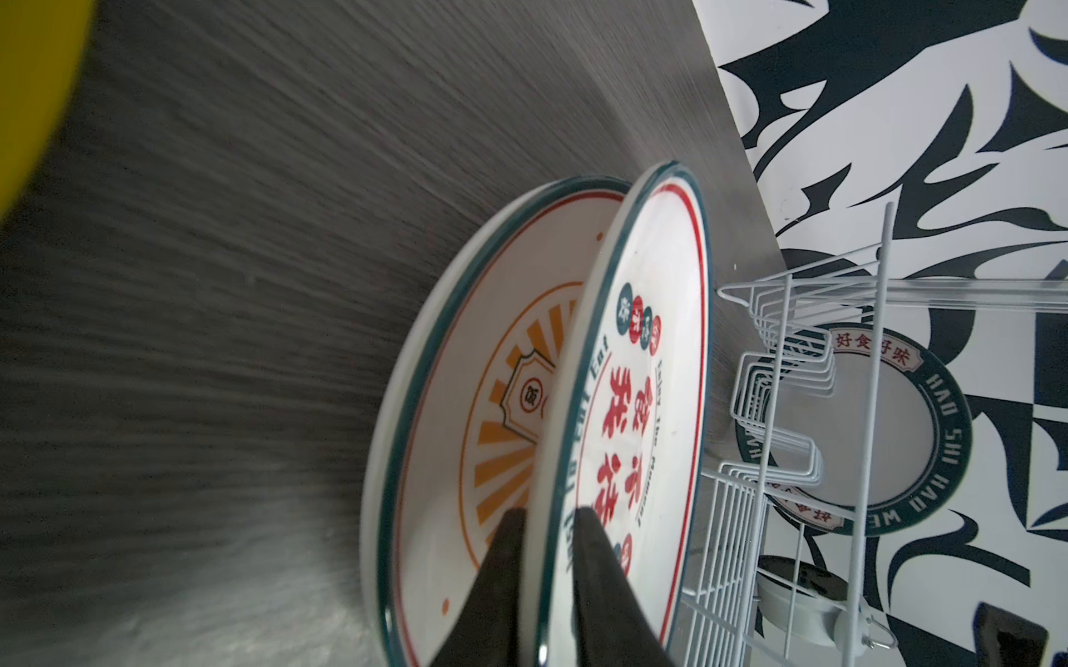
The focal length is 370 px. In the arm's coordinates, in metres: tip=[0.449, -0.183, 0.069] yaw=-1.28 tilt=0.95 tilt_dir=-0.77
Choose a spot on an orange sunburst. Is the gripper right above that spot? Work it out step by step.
Orange sunburst: pixel (497, 416)
Going straight down, the gripper lands at: (459, 488)
Offset right in the image ≈ 0.017 m
Offset up in the image ≈ 0.018 m
Image right, in the arm's axes = (cos(yaw), sin(yaw)) = (cos(-1.28), sin(-1.28)) = (0.287, -0.958)
Image up, in the arm's axes = (-sin(yaw), cos(yaw)) = (0.958, 0.287)
Move = offset right * image right + offset up * image up = 0.017 * (0.287, -0.958) + 0.018 * (0.958, 0.287) = (0.022, -0.011) m
New position = tip + move = (0.449, -0.183) + (0.022, -0.011) = (0.471, -0.194) m
Distance to move = sqrt(0.022^2 + (-0.011)^2) = 0.025 m
Lined up (within 0.02 m)? 0.025 >= 0.02, so no
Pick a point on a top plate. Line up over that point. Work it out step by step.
Top plate: pixel (652, 376)
Going straight down, the gripper lands at: (459, 488)
Offset right in the image ≈ 0.097 m
Offset up in the image ≈ 0.021 m
Image right, in the arm's axes = (cos(yaw), sin(yaw)) = (cos(-1.28), sin(-1.28)) = (0.287, -0.958)
Image up, in the arm's axes = (-sin(yaw), cos(yaw)) = (0.958, 0.287)
Move = offset right * image right + offset up * image up = 0.097 * (0.287, -0.958) + 0.021 * (0.958, 0.287) = (0.048, -0.087) m
New position = tip + move = (0.449, -0.183) + (0.048, -0.087) = (0.497, -0.270) m
Distance to move = sqrt(0.048^2 + (-0.087)^2) = 0.099 m
Already lined up (within 0.02 m)? 0.099 >= 0.02, so no
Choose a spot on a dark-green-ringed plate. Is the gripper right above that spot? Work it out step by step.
Dark-green-ringed plate: pixel (925, 432)
Going straight down, the gripper lands at: (459, 488)
Offset right in the image ≈ 0.349 m
Offset up in the image ≈ -0.048 m (measured in the arm's xy plane; from this camera angle, the point appears above the landing spot)
Image right, in the arm's axes = (cos(yaw), sin(yaw)) = (cos(-1.28), sin(-1.28)) = (0.287, -0.958)
Image up, in the arm's axes = (-sin(yaw), cos(yaw)) = (0.958, 0.287)
Move = offset right * image right + offset up * image up = 0.349 * (0.287, -0.958) + (-0.048) * (0.958, 0.287) = (0.054, -0.348) m
New position = tip + move = (0.449, -0.183) + (0.054, -0.348) = (0.503, -0.531) m
Distance to move = sqrt(0.054^2 + (-0.348)^2) = 0.352 m
Lined up (within 0.02 m)? 0.352 >= 0.02, so no
